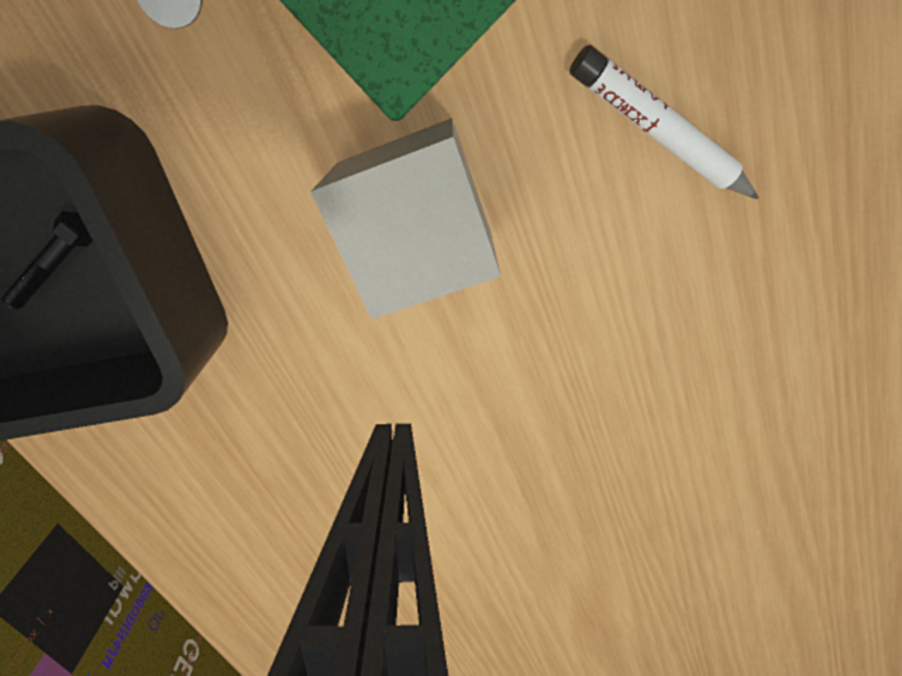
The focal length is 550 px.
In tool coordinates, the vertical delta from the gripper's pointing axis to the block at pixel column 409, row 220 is 1.7 centimetres up.
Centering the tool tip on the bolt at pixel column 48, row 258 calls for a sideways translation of 14.6 centimetres left.
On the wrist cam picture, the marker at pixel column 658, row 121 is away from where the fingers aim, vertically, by 4.2 centimetres up.
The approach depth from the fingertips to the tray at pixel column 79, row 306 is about 13.0 centimetres.
